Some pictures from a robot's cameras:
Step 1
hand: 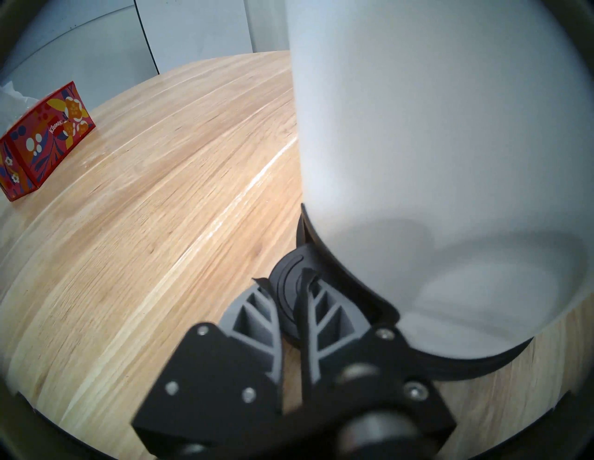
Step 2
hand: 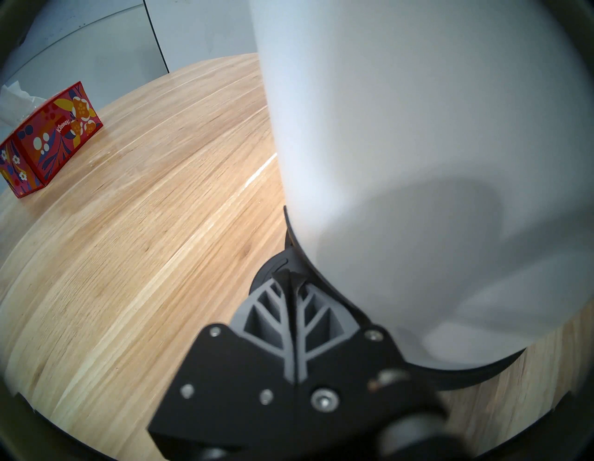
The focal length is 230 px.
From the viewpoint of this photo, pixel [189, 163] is 10 inches away.
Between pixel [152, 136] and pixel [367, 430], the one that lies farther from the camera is pixel [152, 136].
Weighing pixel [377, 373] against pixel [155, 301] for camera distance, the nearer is pixel [377, 373].
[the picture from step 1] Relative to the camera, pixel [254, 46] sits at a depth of 94 inches.
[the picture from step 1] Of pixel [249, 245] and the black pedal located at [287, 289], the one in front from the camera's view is the black pedal located at [287, 289].
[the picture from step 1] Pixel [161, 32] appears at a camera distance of 56 inches.
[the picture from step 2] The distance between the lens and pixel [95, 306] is 6 inches.
